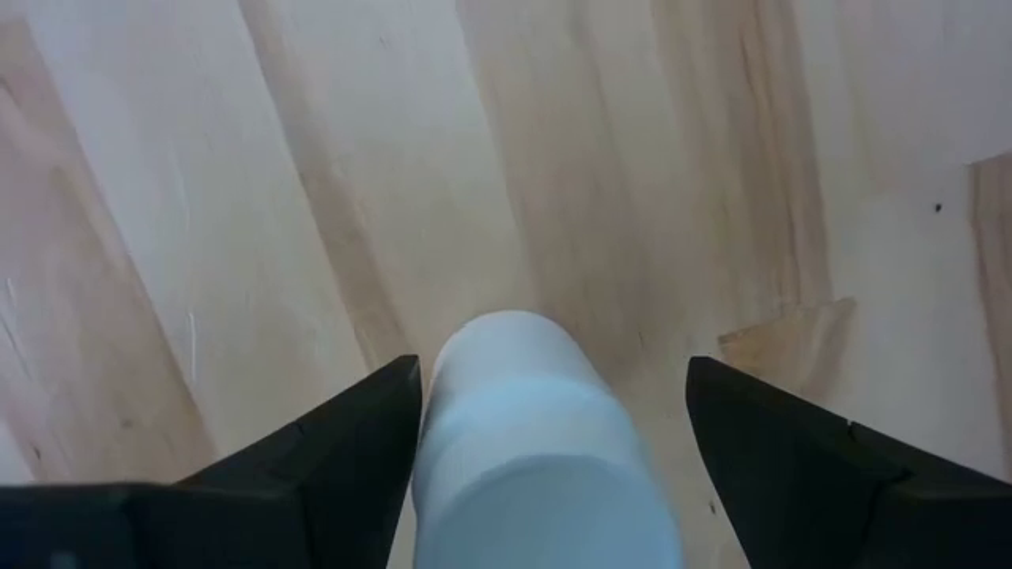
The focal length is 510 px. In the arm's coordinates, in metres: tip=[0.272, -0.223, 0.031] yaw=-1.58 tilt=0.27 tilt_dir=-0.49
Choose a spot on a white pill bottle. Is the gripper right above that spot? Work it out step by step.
White pill bottle: pixel (538, 443)
Where the gripper would land: (557, 378)
Error right in the picture ≈ -0.012 m
Error up in the picture ≈ 0.005 m (measured in the arm's xy plane; from this camera angle, the point appears below the landing spot)
Picture right, in the arm's axes = (cos(yaw), sin(yaw)) = (cos(-1.58), sin(-1.58)) = (-0.009, -1.000)
Picture up, in the arm's axes = (-sin(yaw), cos(yaw)) = (1.000, -0.009)
Move = error right * picture right + error up * picture up = -0.012 * (-0.009, -1.000) + 0.005 * (1.000, -0.009) = (0.005, 0.012) m
Goal = tip + move = (0.272, -0.223) + (0.005, 0.012) = (0.277, -0.211) m
Length of the move = sqrt(0.005^2 + 0.012^2) = 0.013 m
Lined up (within 0.02 m)? 0.013 < 0.02, so yes
